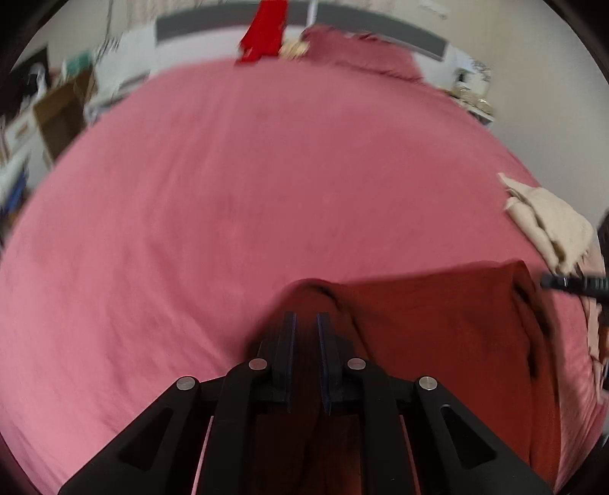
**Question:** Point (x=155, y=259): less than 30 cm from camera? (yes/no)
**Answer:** yes

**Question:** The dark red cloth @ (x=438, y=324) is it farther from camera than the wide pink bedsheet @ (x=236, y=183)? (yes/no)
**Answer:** no

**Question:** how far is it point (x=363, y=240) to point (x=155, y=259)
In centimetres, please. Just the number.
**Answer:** 22.0

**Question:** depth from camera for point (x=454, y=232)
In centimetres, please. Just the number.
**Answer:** 26.5

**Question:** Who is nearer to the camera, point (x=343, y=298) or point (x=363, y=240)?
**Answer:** point (x=343, y=298)

